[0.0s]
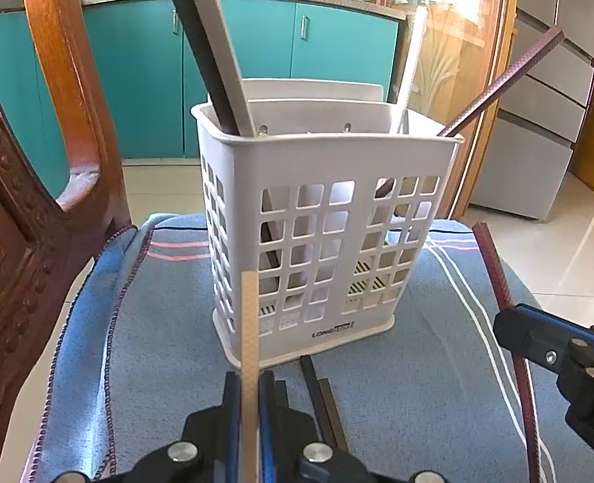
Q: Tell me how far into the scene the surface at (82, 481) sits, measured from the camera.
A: The surface at (82, 481) sits about 0.05 m away.
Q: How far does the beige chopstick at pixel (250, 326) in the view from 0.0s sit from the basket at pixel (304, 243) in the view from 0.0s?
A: Roughly 0.07 m in a straight line.
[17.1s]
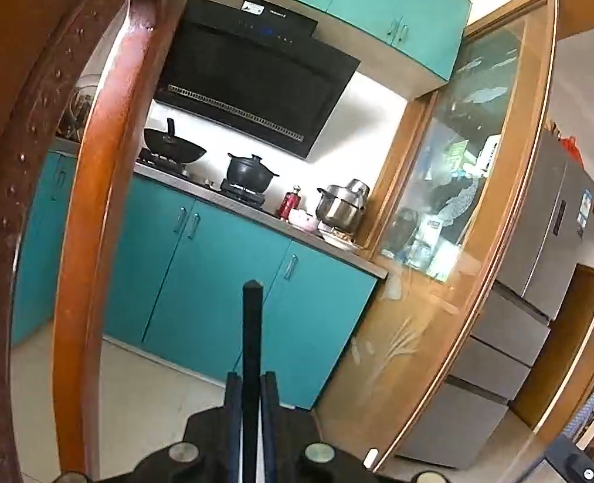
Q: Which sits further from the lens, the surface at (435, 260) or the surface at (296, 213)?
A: My answer is the surface at (296, 213).
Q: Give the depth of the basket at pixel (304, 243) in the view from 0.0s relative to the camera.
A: Looks like 0.17 m.
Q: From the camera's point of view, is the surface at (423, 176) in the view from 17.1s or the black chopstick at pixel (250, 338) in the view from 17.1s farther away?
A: It would be the surface at (423, 176) in the view from 17.1s.
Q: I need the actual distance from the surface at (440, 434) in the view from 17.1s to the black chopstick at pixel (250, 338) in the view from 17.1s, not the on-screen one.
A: 1.75 m or so.
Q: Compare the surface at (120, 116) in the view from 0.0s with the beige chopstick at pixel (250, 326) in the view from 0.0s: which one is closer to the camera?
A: The nearer one is the beige chopstick at pixel (250, 326) in the view from 0.0s.
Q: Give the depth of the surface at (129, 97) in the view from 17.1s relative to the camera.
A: Somewhere near 0.18 m.
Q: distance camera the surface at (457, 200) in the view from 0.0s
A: Maybe 1.03 m.
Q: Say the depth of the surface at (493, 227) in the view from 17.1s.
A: Looks like 0.97 m.
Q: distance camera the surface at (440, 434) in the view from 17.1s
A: Maybe 1.45 m.
